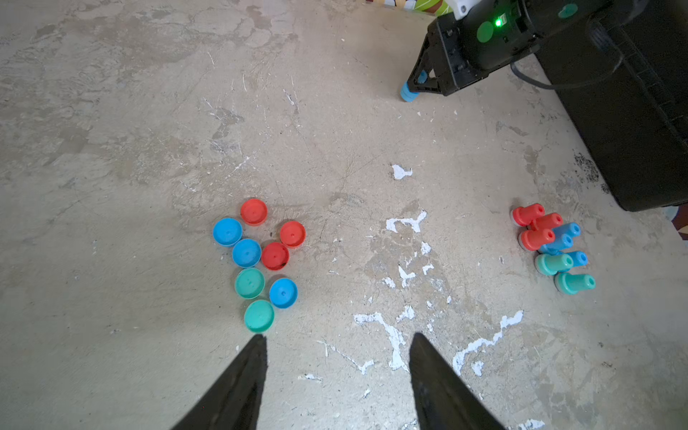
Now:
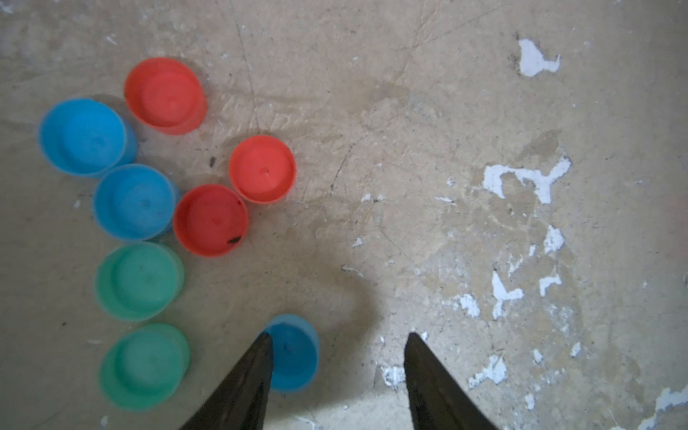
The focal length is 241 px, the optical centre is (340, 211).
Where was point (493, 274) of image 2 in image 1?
[399, 267]
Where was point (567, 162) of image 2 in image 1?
[424, 212]
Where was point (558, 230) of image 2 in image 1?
[427, 243]
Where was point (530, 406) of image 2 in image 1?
[430, 330]
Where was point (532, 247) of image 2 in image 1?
[415, 252]
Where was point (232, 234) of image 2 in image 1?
[282, 261]
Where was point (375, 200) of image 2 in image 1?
[339, 241]
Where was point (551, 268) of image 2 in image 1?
[427, 261]
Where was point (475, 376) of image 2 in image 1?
[399, 316]
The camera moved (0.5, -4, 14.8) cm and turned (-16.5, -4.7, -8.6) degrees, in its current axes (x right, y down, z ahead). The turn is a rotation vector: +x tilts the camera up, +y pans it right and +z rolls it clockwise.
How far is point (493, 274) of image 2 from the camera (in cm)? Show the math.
Match in image 1: (399, 267)
Lens distortion: small
Corrected for the turn = (399, 267) rotated by (16.5, 4.7, 8.6) degrees = (415, 207)
Shift in x = 415 − 493 = -78 px
Pixels from centre = 415 − 340 = 75 px
Depth = (focal length × move right − pixels from centre × move ahead) / shift = (241 × 0.5 − 75 × 14.8) / (-78) = (120.5 − 1110) / (-78) = -989.5 / (-78) = 12.7 cm
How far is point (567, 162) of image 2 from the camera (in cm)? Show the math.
Match in image 1: (424, 212)
Lens distortion: small
Corrected for the turn = (424, 212) rotated by (16.5, 4.7, 8.6) degrees = (455, 155)
Shift in x = 455 − 567 = -112 px
Pixels from centre = 455 − 340 = 115 px
Depth = (focal length × move right − pixels from centre × move ahead) / shift = (241 × 0.5 − 115 × 14.8) / (-112) = (120.5 − 1702) / (-112) = -1581.5 / (-112) = 14.1 cm
